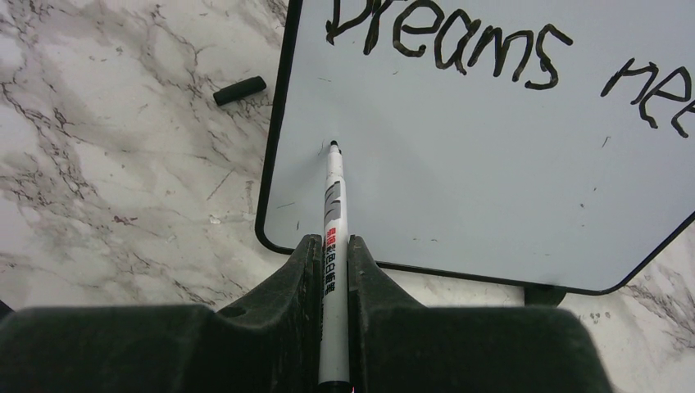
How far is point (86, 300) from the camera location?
21.8 centimetres

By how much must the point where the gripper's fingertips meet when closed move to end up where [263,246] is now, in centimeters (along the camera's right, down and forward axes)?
(-5.7, 1.5, 10.9)

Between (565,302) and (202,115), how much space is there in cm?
35.1

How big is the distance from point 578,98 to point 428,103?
82 millimetres

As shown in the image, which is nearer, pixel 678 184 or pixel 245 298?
pixel 245 298

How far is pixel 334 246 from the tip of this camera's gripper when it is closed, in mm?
14

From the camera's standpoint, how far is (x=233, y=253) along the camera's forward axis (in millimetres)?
252

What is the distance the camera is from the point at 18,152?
23.3cm

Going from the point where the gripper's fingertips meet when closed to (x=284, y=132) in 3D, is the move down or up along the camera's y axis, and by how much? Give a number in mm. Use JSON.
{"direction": "up", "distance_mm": 56}

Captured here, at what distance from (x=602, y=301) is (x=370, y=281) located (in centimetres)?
33.9

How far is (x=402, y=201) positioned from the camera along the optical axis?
0.225 m

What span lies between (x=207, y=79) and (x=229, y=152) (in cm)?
6.7

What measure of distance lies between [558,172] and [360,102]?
0.132 metres

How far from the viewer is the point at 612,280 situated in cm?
28.5

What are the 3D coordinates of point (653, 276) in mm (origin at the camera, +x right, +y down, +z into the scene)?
(310, 78, 356)

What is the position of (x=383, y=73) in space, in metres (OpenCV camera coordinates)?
(0.017, -0.063, 0.177)

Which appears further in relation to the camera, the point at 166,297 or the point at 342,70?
the point at 166,297

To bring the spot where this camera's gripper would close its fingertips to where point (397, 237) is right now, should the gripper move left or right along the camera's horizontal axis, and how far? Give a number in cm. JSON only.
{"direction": "right", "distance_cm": 3.9}

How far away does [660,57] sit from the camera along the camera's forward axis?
17.9cm

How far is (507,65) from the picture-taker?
0.580ft

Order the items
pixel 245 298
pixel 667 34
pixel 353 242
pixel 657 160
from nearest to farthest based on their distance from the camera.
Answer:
pixel 245 298 → pixel 353 242 → pixel 667 34 → pixel 657 160

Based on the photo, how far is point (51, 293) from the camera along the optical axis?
0.705 feet

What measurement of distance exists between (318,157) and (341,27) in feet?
0.231

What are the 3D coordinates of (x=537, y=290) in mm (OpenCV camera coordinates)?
(156, 75, 292)

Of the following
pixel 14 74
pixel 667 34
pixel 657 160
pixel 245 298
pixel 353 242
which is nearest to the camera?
pixel 245 298

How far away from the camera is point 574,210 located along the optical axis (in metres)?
0.236

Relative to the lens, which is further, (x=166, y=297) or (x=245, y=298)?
(x=166, y=297)
